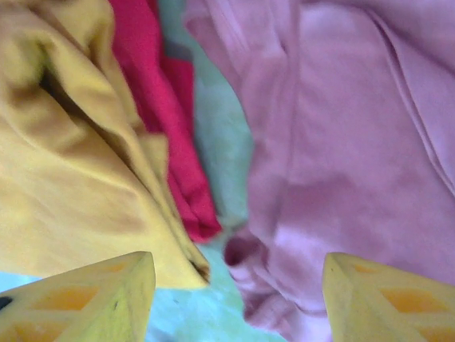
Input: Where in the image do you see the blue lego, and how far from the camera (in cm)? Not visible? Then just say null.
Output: null
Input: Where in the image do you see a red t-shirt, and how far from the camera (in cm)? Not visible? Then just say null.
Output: (x=162, y=94), 17 centimetres
